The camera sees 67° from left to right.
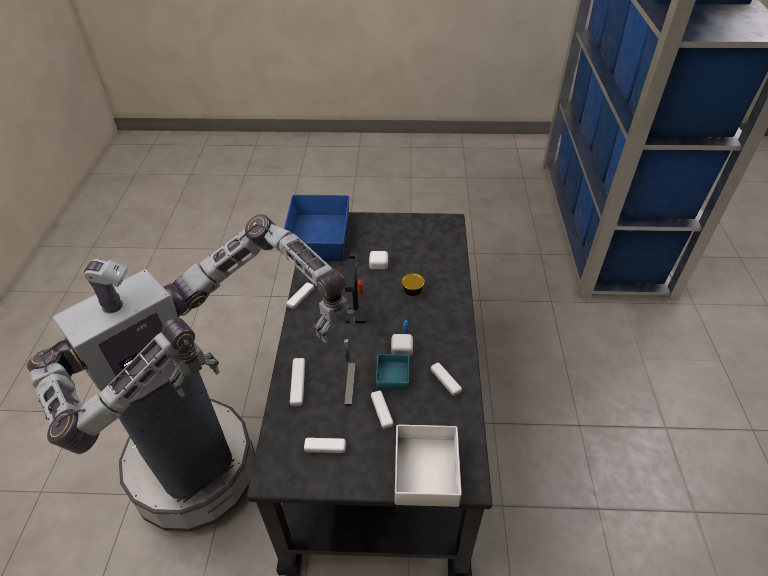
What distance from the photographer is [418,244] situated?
9.574ft

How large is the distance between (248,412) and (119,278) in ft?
4.917

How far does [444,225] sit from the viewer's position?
3.021 m

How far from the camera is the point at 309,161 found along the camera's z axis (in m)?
4.851

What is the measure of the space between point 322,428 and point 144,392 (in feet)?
2.123

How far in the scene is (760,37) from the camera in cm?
258.2

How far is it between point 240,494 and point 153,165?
3165 millimetres

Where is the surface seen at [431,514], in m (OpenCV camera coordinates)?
(0.203, 0.969, 2.479)

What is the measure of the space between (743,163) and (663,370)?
1.186m

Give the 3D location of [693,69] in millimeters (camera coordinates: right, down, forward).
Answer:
(1442, -1018, 2701)

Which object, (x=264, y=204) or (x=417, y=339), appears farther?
(x=264, y=204)

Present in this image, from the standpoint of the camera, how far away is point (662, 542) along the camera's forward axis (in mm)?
2639

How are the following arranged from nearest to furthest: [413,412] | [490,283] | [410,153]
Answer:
[413,412]
[490,283]
[410,153]

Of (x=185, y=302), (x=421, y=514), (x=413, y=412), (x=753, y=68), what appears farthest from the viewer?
(x=753, y=68)

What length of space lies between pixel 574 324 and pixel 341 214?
1602 millimetres

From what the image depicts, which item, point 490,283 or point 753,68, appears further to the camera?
point 490,283

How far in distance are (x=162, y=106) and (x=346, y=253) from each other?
3.150 m

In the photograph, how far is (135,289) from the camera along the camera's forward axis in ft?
6.640

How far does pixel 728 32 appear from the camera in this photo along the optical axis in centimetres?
262.4

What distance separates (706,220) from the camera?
3245 millimetres

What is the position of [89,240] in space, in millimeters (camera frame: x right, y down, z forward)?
(-2118, -342, 4169)

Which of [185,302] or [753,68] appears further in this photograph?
[753,68]

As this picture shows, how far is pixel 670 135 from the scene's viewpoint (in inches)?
116.41
